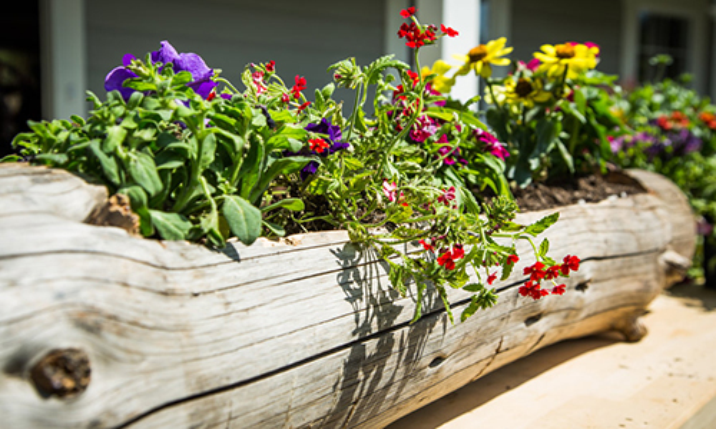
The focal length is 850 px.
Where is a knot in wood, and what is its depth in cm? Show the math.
Location: (62, 373)
Edges: (33, 381), (89, 365)
Apparent size = √((89 - 33)² + (381 - 365)²) = 58 px
True size ≈ 3.2 cm
Distance = focal length · true size / apparent size = 850 · 3.2 / 58 = 46.9 cm
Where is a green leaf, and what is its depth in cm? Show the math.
Location: (275, 172)
Edges: (251, 193), (307, 156)
Apparent size = √((307 - 251)² + (193 - 156)²) = 67 px
True size ≈ 4.8 cm
Distance = focal length · true size / apparent size = 850 · 4.8 / 67 = 60.9 cm
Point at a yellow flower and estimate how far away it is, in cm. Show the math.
Location: (567, 59)
Edges: (536, 57), (597, 56)
Apparent size = √((597 - 536)² + (57 - 56)²) = 61 px
True size ≈ 6.5 cm
Distance = focal length · true size / apparent size = 850 · 6.5 / 61 = 90.6 cm
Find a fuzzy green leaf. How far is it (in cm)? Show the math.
Location: (242, 219)
Edges: (228, 196), (255, 239)
Apparent size = √((255 - 228)² + (239 - 196)²) = 51 px
True size ≈ 3.4 cm
Distance = focal length · true size / apparent size = 850 · 3.4 / 51 = 56.7 cm
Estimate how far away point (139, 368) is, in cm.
49.6
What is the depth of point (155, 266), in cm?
52.2
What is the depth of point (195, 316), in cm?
52.3
